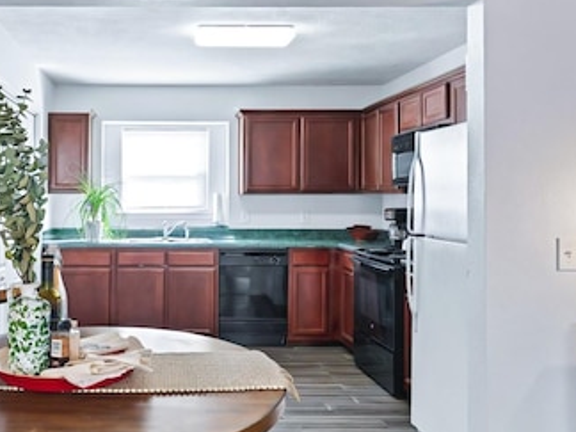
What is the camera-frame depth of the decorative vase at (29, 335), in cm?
148.0
